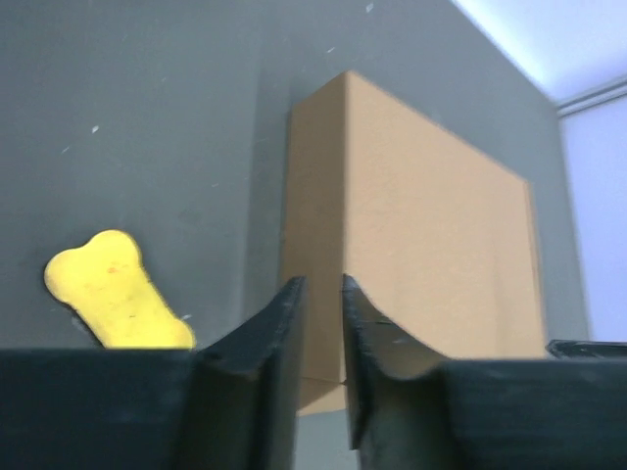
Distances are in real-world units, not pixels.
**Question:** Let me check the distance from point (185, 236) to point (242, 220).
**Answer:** 0.039 meters.

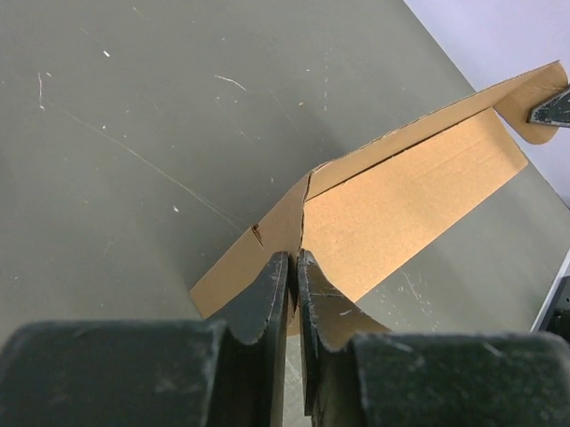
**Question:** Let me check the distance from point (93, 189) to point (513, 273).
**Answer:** 0.564 meters.

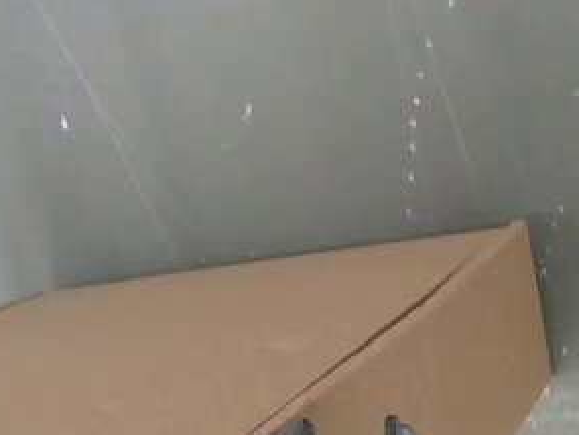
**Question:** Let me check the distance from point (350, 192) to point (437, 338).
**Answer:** 0.119 meters.

